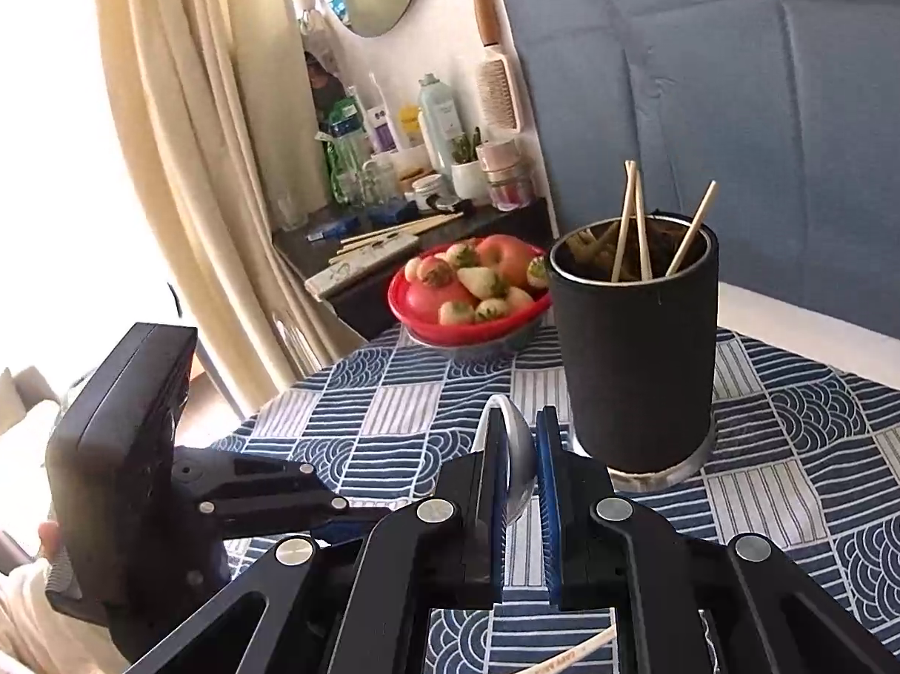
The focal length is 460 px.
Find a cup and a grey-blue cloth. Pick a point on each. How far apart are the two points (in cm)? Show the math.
Cup: at (638, 342), depth ≈ 24.0 cm
Grey-blue cloth: at (815, 459), depth ≈ 26.7 cm
Gap across the image ≈ 17.9 cm
Depth gap = 26.7 - 24.0 = 2.7 cm
Straight-line distance = √(gap across the image² + depth gap²) = √(17.9² + 2.7²) = 18.1 cm
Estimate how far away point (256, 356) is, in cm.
102.4
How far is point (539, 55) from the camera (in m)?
0.53
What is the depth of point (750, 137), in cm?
36.8
